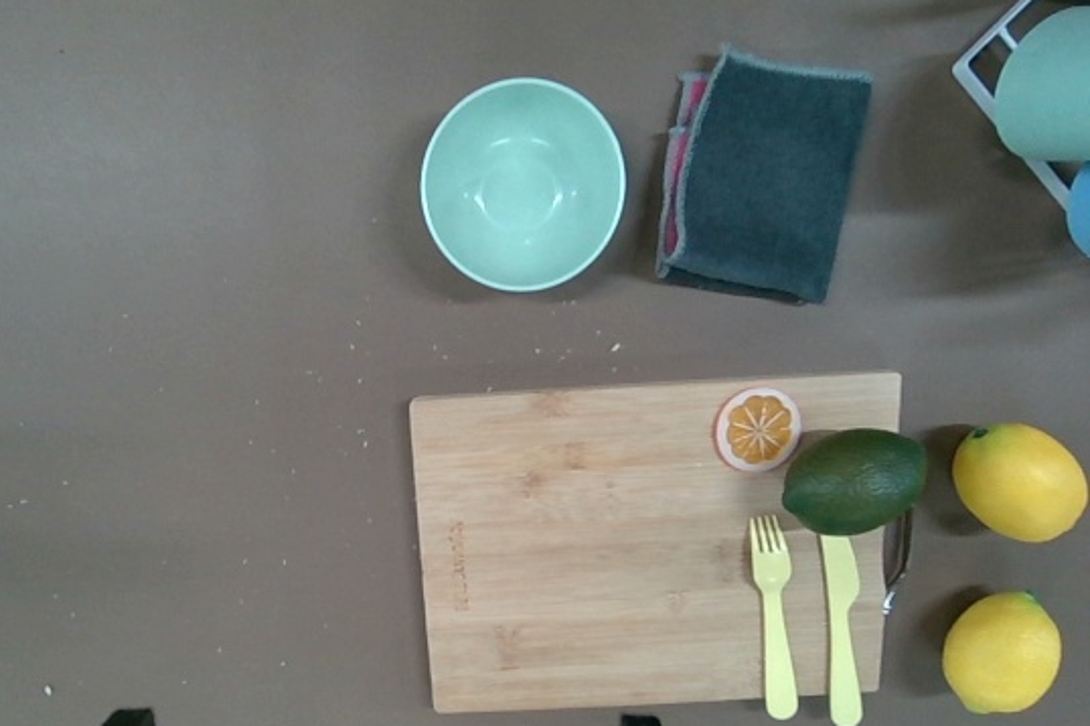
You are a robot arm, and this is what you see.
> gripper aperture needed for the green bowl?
12.0 centimeters
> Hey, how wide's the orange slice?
5.7 centimeters
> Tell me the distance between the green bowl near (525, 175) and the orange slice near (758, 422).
22.3 centimeters
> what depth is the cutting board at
54.5 centimeters
